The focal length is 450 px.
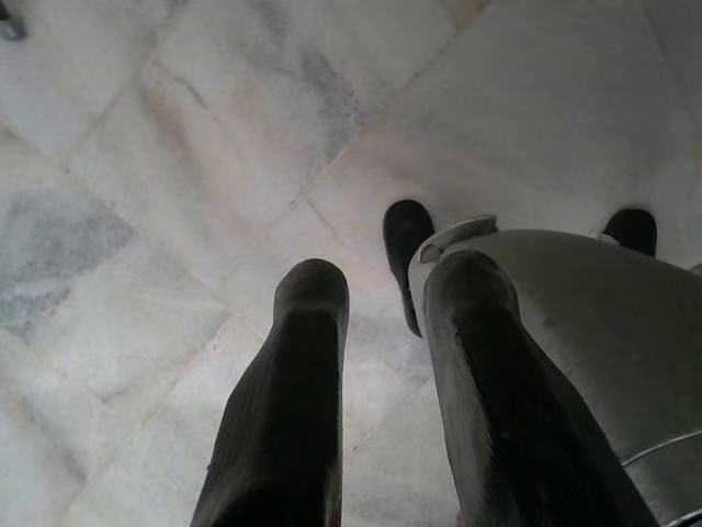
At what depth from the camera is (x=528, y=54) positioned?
20.69 inches

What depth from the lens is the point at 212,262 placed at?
0.587 meters

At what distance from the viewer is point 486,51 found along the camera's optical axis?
52.7cm

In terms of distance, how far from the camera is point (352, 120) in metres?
0.548

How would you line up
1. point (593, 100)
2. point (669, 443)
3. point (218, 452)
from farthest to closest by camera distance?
point (593, 100) → point (669, 443) → point (218, 452)

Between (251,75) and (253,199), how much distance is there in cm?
14.6

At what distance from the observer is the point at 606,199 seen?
21.55 inches

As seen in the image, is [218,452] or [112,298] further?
[112,298]

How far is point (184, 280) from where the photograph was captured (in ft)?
1.946

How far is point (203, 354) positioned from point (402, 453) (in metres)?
0.297

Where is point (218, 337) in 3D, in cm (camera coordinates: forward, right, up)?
(60.5, -17.9, -9.9)

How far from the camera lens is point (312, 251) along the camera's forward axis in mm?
576

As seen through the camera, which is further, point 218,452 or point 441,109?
point 441,109

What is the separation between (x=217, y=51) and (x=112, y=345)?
0.403 meters

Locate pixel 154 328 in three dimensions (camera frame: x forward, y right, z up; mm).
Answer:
(608, -266, -88)

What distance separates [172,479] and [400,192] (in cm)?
50.8

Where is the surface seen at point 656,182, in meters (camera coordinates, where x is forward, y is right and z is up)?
(0.541, 0.355, 0.094)

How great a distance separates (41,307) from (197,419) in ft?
0.839

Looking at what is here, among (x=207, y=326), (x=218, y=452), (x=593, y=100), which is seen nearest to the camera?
(x=218, y=452)

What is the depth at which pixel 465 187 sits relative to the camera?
0.554 metres

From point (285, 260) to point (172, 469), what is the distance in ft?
1.129

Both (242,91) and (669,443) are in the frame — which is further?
(242,91)

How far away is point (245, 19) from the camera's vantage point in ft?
1.750
